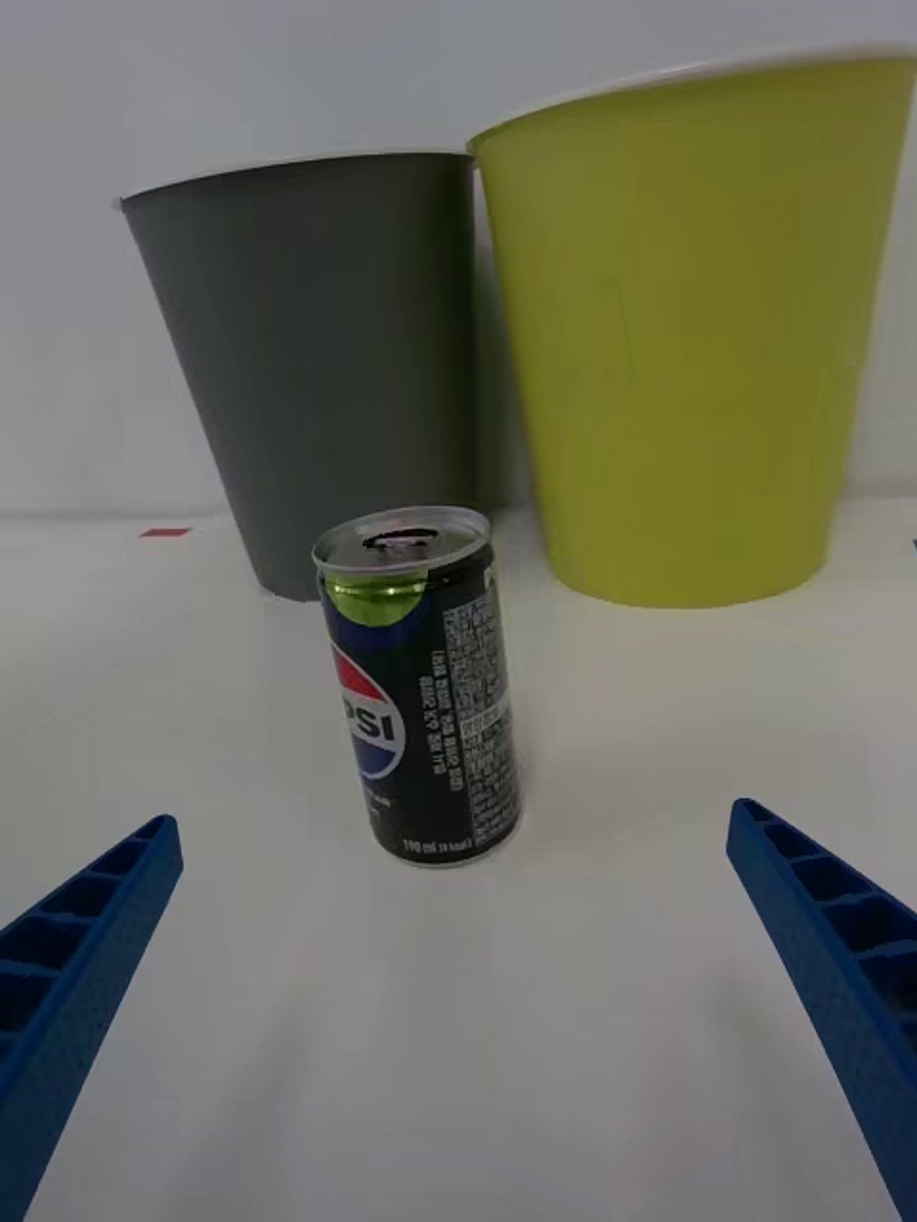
Input: Could you tell me the width of the can @ (415, 631) in centimetres? No need to be exact. Spell it out.
Output: five centimetres
Input: Estimate the physical length of the can @ (415, 631) from the picture. Report lengths in centimetres. No need to be exact. Spell it out.
Output: eleven centimetres
Input: Tell me the distance from the viewpoint to the can @ (415, 631). Report lengths in centimetres. No need to be exact. Spell it out.
Output: twenty centimetres
Input: How far would I have to move to get from the gray bin @ (319, 346) to the can @ (415, 631) in a straight line in centimetres? No need to be exact. Spell it out.
Output: twenty-three centimetres
